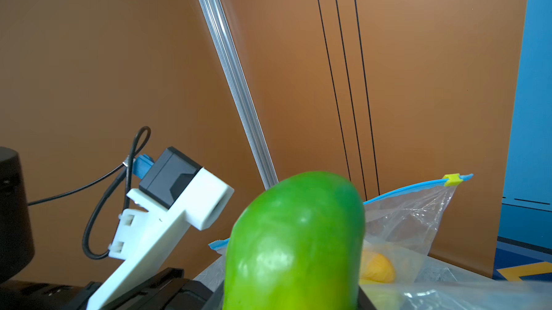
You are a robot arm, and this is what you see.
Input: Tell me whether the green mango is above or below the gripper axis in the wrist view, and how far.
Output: Nudge it 0.039 metres up.
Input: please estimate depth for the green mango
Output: Somewhere near 0.063 metres.
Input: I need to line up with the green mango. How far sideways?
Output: 0.001 metres right to line up with the green mango.
